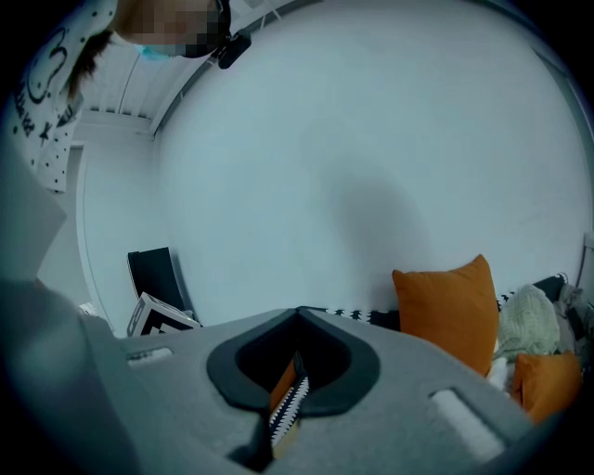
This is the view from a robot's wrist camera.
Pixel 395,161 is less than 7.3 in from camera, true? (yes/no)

No

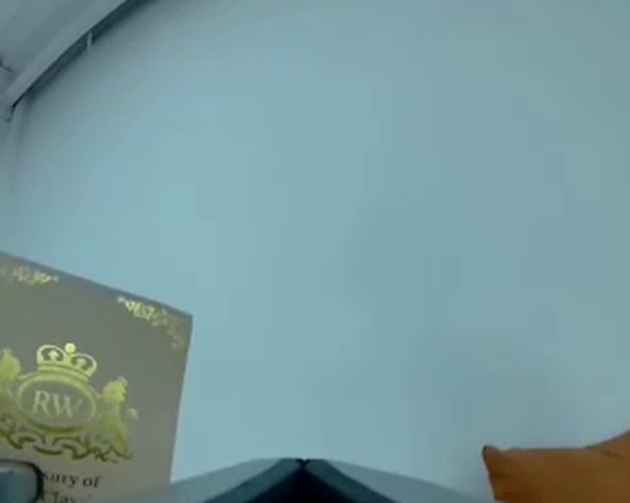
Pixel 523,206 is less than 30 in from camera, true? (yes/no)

Yes

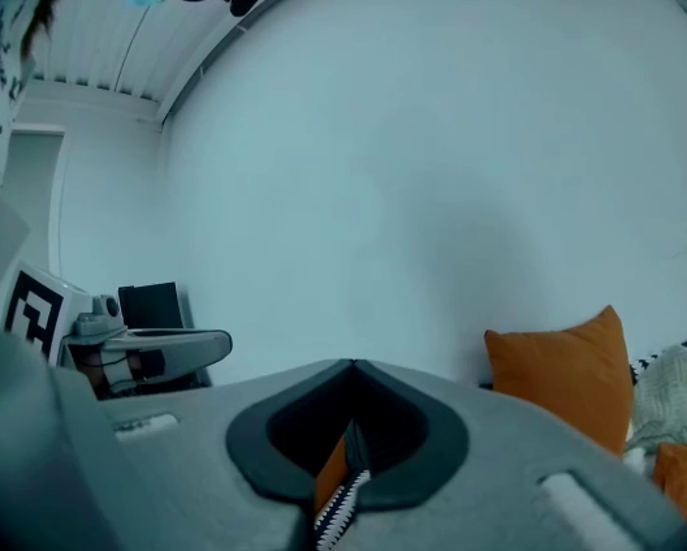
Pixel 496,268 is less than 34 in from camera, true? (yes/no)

Yes

